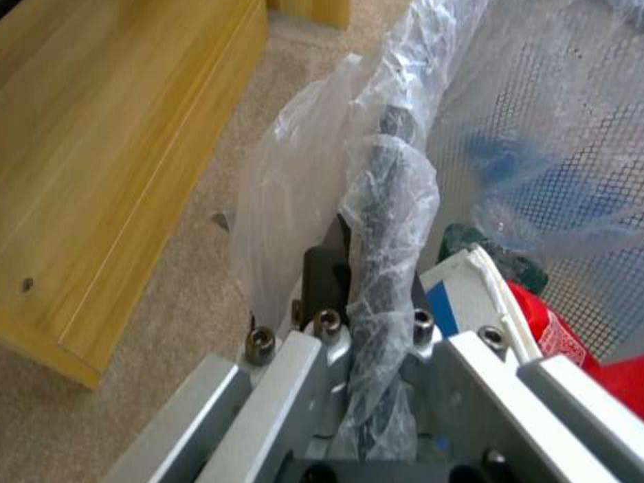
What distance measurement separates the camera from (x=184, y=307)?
1.468 feet

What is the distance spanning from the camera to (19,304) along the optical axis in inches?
13.87

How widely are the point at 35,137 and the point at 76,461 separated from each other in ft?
1.062

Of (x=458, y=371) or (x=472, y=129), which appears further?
(x=472, y=129)

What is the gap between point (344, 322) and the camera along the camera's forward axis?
0.348 feet

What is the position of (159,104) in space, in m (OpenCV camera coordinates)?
(-0.237, -0.151, 0.486)

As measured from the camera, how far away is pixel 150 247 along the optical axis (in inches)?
17.82

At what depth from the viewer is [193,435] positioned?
69mm

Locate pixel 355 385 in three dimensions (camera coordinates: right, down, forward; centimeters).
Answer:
(1.0, 3.2, 9.8)

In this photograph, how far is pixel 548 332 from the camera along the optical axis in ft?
0.582

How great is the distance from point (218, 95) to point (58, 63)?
0.800ft

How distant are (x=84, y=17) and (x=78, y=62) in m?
0.095

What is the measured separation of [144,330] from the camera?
43.2cm

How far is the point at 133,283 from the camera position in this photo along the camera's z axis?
0.434m

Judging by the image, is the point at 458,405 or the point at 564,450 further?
the point at 458,405

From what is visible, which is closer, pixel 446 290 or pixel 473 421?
pixel 473 421

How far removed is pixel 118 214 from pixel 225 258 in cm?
14.0

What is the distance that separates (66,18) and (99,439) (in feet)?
1.710

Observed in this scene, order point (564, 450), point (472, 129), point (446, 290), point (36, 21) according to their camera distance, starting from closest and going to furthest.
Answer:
point (564, 450)
point (446, 290)
point (472, 129)
point (36, 21)

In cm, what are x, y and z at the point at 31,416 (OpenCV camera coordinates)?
(-34.0, 15.3, 38.4)

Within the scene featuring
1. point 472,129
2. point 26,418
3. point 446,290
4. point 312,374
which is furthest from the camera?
point 26,418

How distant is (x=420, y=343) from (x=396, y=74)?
0.069 meters

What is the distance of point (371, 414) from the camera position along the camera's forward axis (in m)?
0.097
